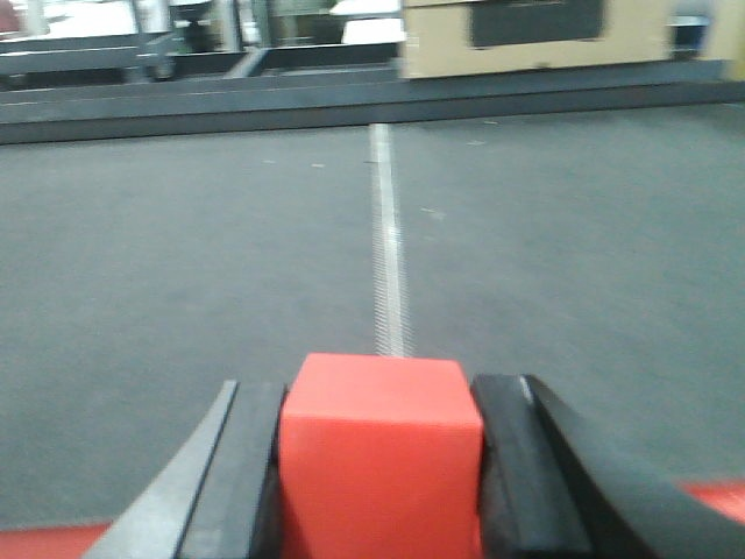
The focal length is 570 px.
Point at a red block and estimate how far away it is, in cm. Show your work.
Position in the image: (381, 433)
Edges: (279, 456), (480, 456)
Span in pixels = 480 - 279 = 201 px
Real span: about 3.2 cm
Distance from the camera = focal length * real span / span in pixels = 570 * 3.2 / 201 = 9.1 cm
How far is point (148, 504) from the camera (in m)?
0.078
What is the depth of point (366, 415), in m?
0.093
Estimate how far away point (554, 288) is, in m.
0.587
